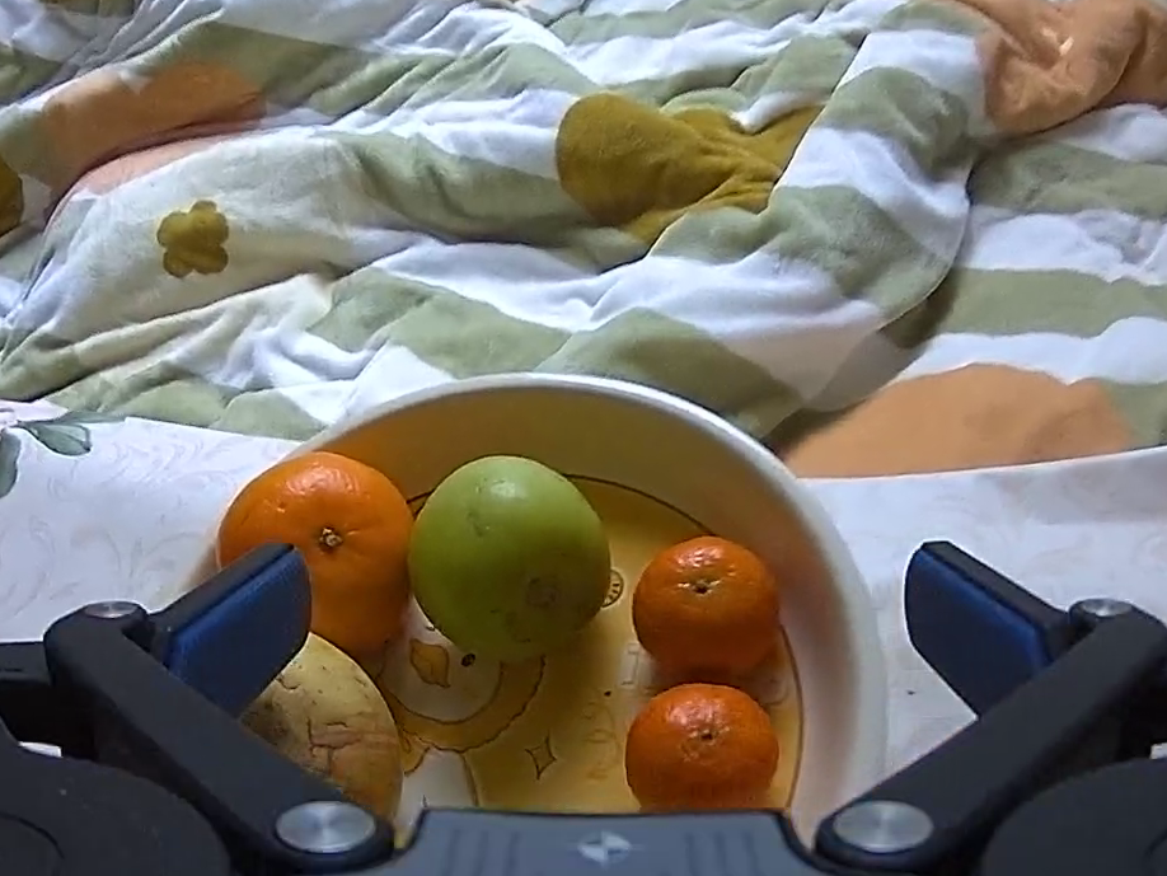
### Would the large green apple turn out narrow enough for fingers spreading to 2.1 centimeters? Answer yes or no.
no

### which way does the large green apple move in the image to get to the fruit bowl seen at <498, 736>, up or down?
down

